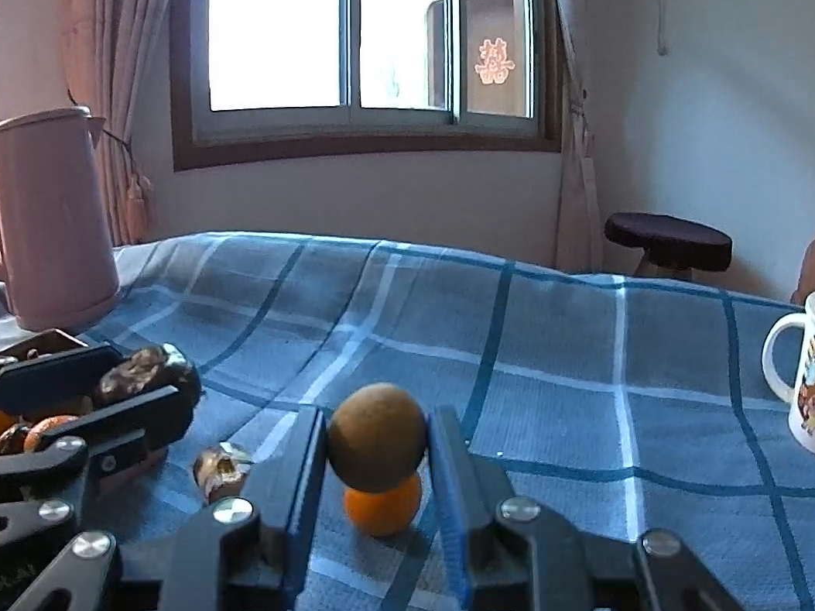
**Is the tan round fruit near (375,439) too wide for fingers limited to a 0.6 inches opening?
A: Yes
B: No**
A

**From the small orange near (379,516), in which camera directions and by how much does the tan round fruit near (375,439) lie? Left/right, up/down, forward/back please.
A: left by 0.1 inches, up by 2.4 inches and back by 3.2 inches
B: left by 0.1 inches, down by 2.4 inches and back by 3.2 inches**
A

